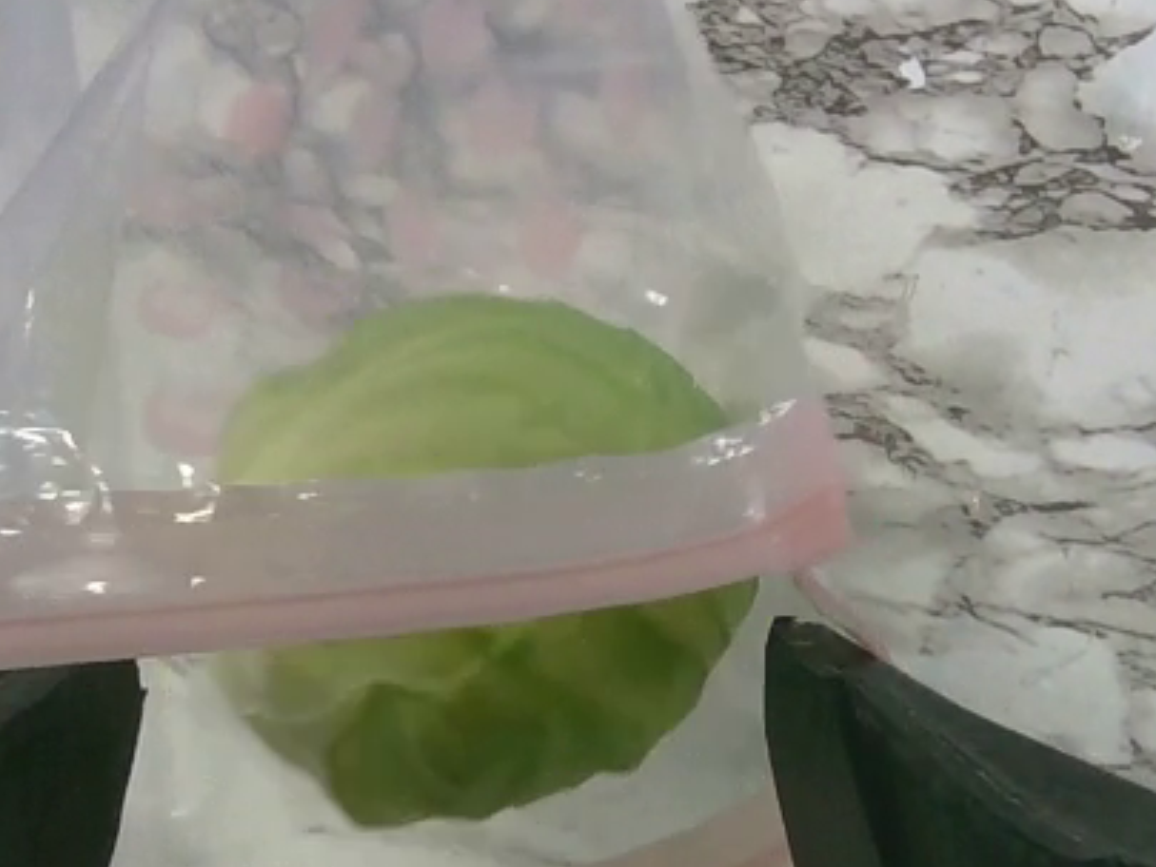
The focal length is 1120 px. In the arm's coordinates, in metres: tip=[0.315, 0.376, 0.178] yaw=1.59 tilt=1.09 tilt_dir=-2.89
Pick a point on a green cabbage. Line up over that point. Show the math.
Green cabbage: pixel (449, 722)
Spot straight below the gripper: (456, 656)
Error right in the image ≈ -0.008 m
Error up in the image ≈ -0.009 m
Image right, in the arm's axes = (cos(yaw), sin(yaw)) = (cos(1.59), sin(1.59)) = (-0.019, 1.000)
Image up, in the arm's axes = (-sin(yaw), cos(yaw)) = (-1.000, -0.019)
Move = error right × image right + error up × image up = -0.008 × (-0.019, 1.000) + (-0.009) × (-1.000, -0.019) = (0.009, -0.008) m
Target = tip + move = (0.315, 0.376) + (0.009, -0.008) = (0.324, 0.368) m
Distance to move = √(0.009² + (-0.008)²) = 0.012 m
Already lined up (within 0.02 m)? 0.012 < 0.02, so yes
